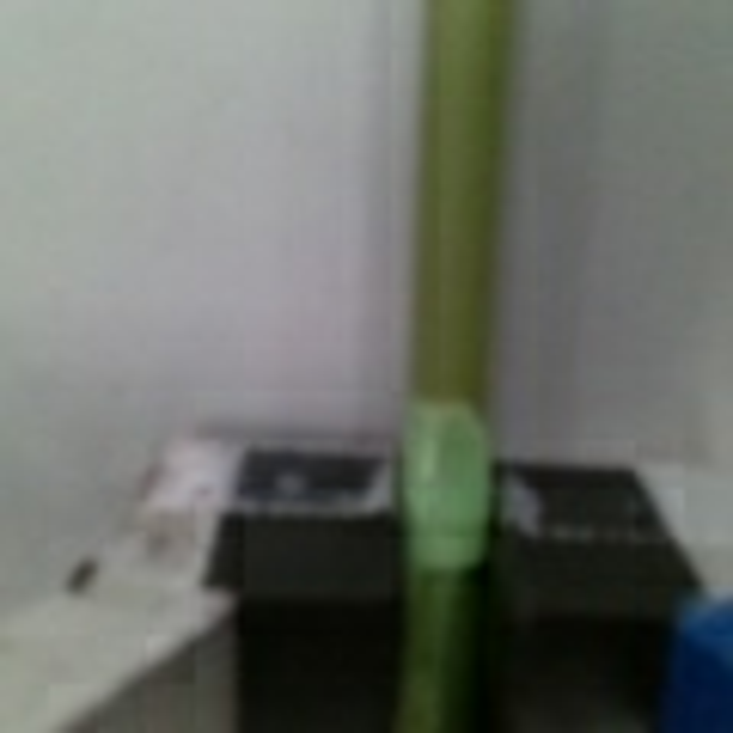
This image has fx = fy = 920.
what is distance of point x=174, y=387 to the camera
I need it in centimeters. 9.7
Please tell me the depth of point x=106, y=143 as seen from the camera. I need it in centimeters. 9.3
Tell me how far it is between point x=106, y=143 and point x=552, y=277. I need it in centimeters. 4.7
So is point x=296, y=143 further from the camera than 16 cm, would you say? No.
